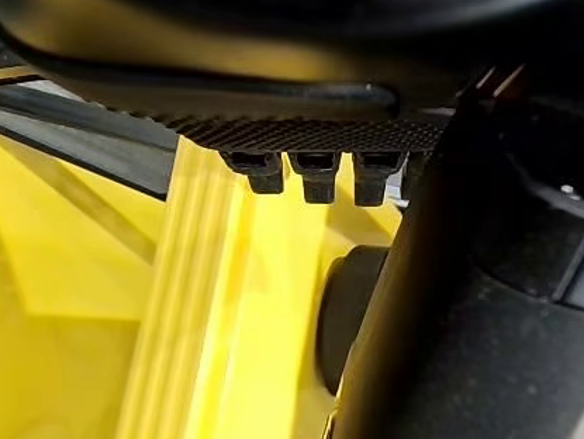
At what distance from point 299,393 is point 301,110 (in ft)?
0.98

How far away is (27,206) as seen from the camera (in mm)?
542

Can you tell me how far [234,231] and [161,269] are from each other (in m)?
0.05

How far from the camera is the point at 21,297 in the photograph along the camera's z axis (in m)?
0.54

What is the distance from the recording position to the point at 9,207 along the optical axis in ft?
1.72

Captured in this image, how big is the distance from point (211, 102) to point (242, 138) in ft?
0.13

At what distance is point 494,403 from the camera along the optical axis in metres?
0.06

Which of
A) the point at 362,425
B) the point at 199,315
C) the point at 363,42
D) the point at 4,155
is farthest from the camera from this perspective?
the point at 4,155

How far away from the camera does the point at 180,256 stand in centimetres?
25.8

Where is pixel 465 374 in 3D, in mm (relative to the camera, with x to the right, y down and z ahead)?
(27, 25, 64)

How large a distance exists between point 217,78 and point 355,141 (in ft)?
0.15

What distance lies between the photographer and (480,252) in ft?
0.19

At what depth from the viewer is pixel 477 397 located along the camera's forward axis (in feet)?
0.21

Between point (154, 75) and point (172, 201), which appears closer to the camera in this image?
point (154, 75)

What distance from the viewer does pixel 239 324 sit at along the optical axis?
25.4 cm

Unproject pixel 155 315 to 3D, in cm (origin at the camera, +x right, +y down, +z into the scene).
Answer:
(-7.8, 5.6, 25.8)

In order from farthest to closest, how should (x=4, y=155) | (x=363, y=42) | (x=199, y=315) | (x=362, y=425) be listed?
(x=4, y=155), (x=199, y=315), (x=362, y=425), (x=363, y=42)

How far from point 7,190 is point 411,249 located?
0.56m

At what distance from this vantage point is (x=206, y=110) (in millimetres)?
66

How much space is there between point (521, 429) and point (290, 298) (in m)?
0.24

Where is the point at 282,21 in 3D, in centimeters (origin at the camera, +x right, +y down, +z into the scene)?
(-0.1, -2.3, 5.0)

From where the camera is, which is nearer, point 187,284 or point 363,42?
point 363,42
